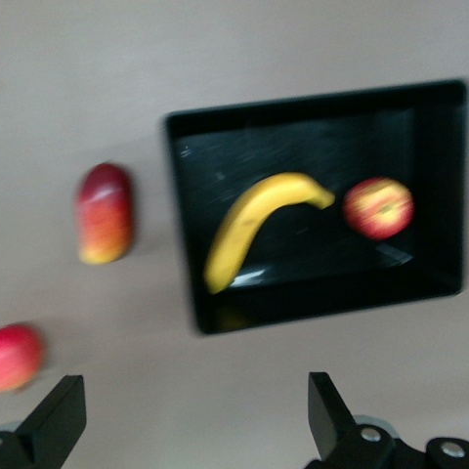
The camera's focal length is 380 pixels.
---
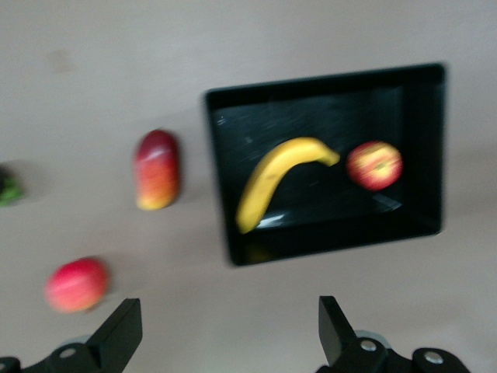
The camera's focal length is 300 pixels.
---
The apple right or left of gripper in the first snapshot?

Right.

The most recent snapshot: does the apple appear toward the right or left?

Right.

